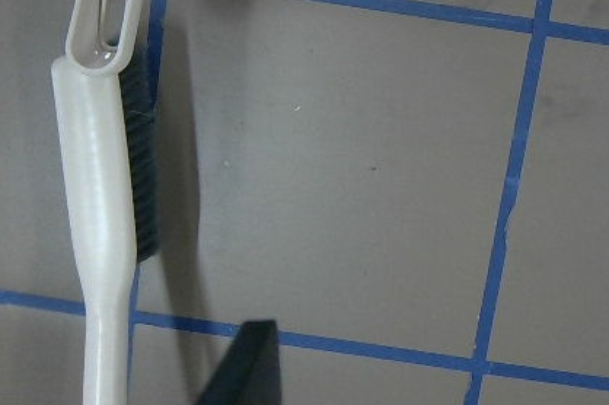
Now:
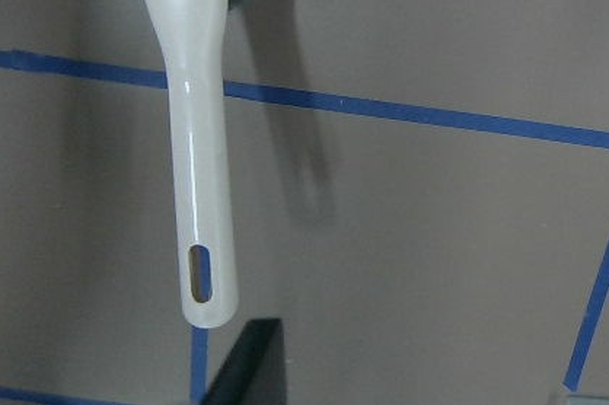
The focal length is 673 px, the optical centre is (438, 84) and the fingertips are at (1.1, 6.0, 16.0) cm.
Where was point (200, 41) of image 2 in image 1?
[111, 292]
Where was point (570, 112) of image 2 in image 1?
[413, 338]
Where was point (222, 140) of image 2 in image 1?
[122, 366]
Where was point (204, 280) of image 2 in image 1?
out of view
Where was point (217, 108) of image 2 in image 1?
[121, 341]
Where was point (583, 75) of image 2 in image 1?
[421, 308]
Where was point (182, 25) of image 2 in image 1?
[99, 280]
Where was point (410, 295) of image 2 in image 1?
out of view
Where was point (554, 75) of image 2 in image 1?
[398, 308]
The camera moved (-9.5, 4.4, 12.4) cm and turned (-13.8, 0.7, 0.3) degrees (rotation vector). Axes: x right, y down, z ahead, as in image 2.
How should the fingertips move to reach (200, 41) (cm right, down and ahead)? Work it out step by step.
Match in image 1: (111, 292)
Lens distortion: small
With the camera's turn undone = (111, 292) rotated by (13.8, -0.7, -0.3) degrees = (116, 126)
Shift in y = 126 - 41 = 85 px
Pixels from centre = 126 - 84 = 42 px
Depth = (focal length * move down - pixels from centre * move ahead) / shift = (673 * 4.4 - 42 * 12.4) / 85 = (2961.2 - 520.8) / 85 = 2440.4 / 85 = 28.7 cm
Right of the camera = (x - centre x) * depth / focal length = (200 - 438) * 28.7 / 673 = -10.1 cm
Down from the camera = (y - centre y) * depth / focal length = (41 - 84) * 28.7 / 673 = -1.8 cm
From the fingertips = (right, down, depth) - fingertips = (-10.1, -1.8, 28.7) - (1.1, 6.0, 16.0) = (-11.2, -7.8, 12.7) cm
Between the fingers? no
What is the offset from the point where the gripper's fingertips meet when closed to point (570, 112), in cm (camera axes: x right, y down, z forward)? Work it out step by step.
Match in image 1: (413, 338)
Lens distortion: small
With the camera's turn undone = (413, 338) rotated by (13.8, -0.7, -0.3) degrees = (407, 165)
Shift in x = 407 - 570 = -163 px
Pixels from centre = 407 - 438 = -31 px
Depth = (focal length * move right - pixels from centre * move ahead) / shift = (673 * (-9.5) - (-31) * 12.4) / (-163) = (-6393.5 - (-384.4)) / (-163) = -6009.1 / (-163) = 36.9 cm
Right of the camera = (x - centre x) * depth / focal length = (570 - 438) * 36.9 / 673 = 7.2 cm
Down from the camera = (y - centre y) * depth / focal length = (112 - 84) * 36.9 / 673 = 1.5 cm
From the fingertips = (right, down, depth) - fingertips = (7.2, 1.5, 36.9) - (1.1, 6.0, 16.0) = (6.1, -4.5, 20.9) cm
Between the fingers? no
